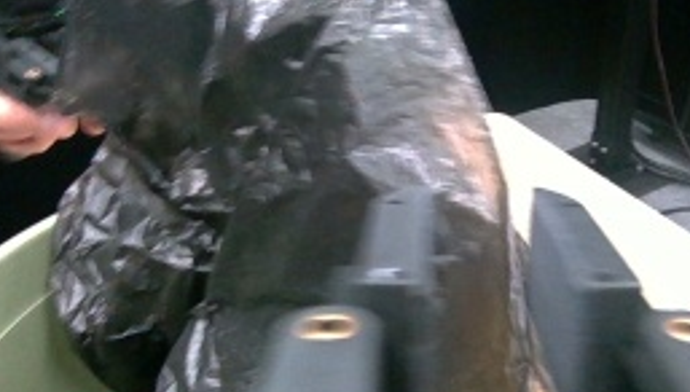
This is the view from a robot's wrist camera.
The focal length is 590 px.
Between the surface at x=626, y=366 and the surface at x=1, y=334, the one lying at greater depth is the surface at x=1, y=334.
Along the camera's viewing axis, the surface at x=610, y=36 is 1481 mm out.
From the camera's viewpoint, the closer of the surface at x=25, y=288 and the surface at x=508, y=122 is the surface at x=25, y=288.
Seen from the camera, the surface at x=36, y=162 lies at a depth of 1245 mm.
Along the camera's viewing axis, the surface at x=664, y=167 is 1616 mm out.
The 3D distance between the surface at x=508, y=122 and the surface at x=36, y=162 comes to 974 mm.
